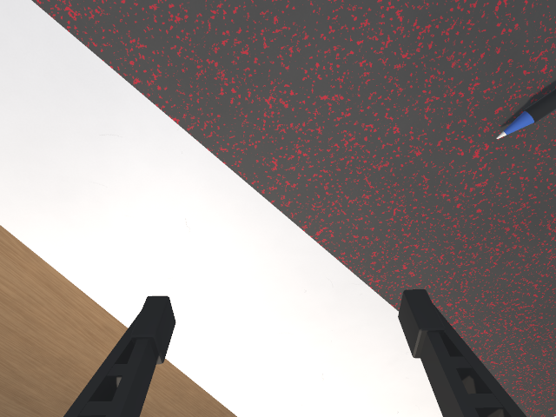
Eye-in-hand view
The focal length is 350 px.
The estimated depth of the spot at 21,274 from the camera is 109.0 centimetres.
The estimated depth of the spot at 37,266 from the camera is 107.1 centimetres.
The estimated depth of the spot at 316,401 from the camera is 34.1 centimetres.
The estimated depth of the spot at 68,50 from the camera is 17.3 centimetres.
